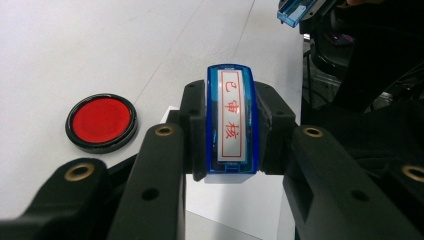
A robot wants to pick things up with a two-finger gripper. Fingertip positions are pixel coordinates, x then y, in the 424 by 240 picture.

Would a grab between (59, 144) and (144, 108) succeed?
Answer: Yes

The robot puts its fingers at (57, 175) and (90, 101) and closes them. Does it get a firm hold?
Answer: No

